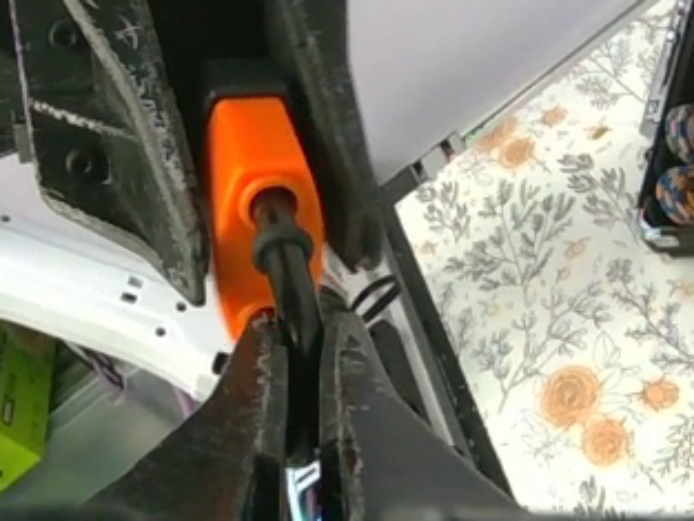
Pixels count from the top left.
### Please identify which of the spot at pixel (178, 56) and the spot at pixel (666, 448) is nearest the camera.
The spot at pixel (178, 56) is in front.

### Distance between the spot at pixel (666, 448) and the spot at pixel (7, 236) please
Straight line: 37.5 cm.

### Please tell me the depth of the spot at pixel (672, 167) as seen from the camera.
That's 57.0 cm.

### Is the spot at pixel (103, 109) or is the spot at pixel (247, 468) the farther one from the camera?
That's the spot at pixel (103, 109).

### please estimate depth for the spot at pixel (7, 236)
Roughly 53.2 cm from the viewpoint.

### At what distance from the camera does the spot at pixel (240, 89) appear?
Maybe 18.1 cm.

